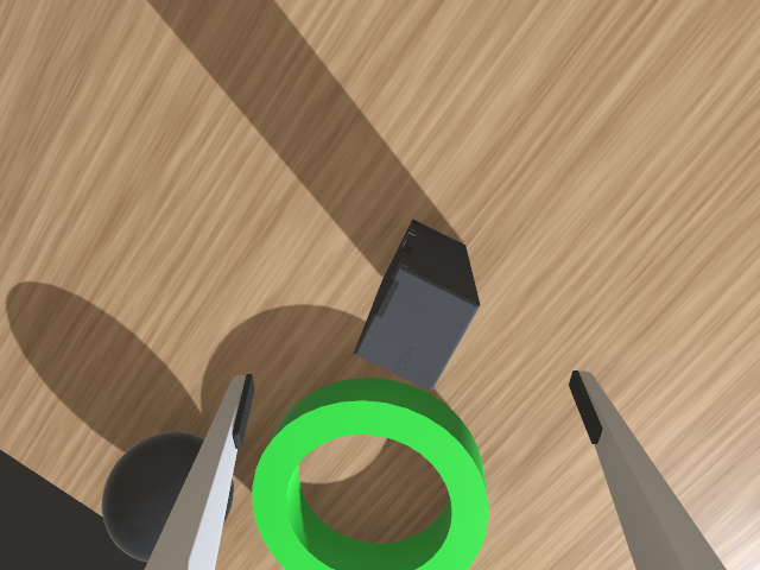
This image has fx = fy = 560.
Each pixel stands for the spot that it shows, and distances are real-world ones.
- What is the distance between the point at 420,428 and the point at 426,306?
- about 10.1 cm
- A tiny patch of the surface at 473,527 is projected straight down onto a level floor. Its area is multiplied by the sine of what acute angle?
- about 90°
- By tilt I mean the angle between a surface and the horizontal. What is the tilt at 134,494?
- about 36°
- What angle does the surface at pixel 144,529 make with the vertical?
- about 81°
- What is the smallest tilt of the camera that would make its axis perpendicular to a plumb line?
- about 74°
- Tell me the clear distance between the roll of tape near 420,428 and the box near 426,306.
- about 4.1 cm
